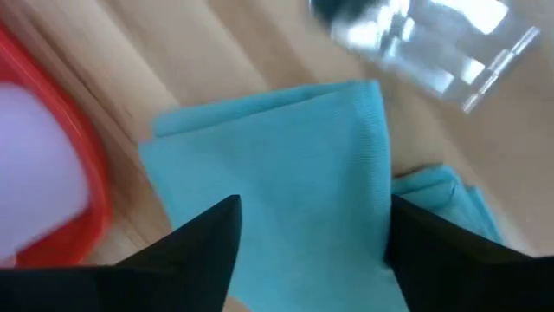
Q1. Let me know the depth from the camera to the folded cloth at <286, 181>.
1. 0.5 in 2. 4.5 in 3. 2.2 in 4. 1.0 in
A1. 2. 4.5 in

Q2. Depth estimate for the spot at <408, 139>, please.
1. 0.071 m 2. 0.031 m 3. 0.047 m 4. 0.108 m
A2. 4. 0.108 m

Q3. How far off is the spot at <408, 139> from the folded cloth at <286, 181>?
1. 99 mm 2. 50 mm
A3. 2. 50 mm

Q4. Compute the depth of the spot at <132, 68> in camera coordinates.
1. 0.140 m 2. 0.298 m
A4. 1. 0.140 m

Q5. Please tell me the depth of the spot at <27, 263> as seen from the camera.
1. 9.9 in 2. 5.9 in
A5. 1. 9.9 in

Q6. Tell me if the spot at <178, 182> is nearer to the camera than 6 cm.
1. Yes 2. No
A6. 2. No

